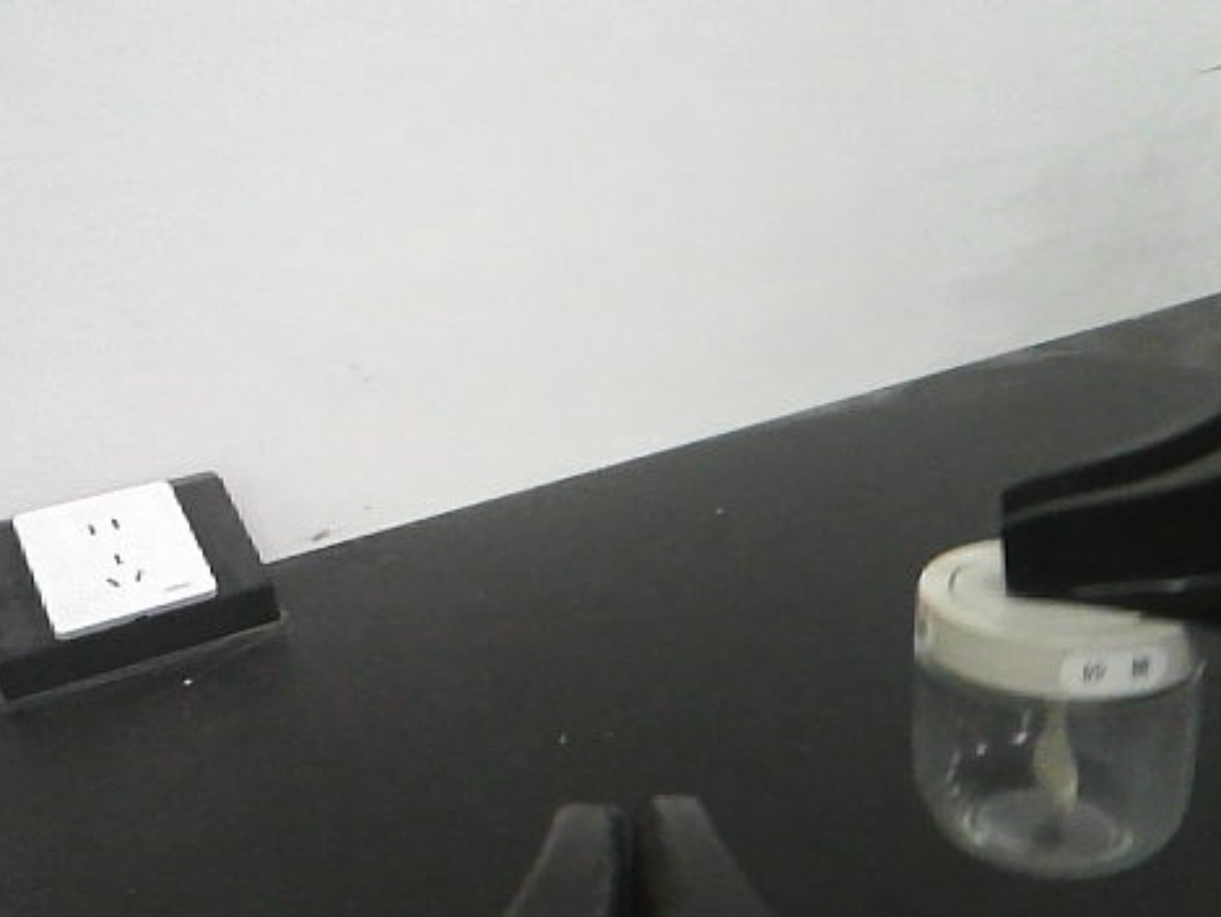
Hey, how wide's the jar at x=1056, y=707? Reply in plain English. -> About 7.6 centimetres, judging by the image.
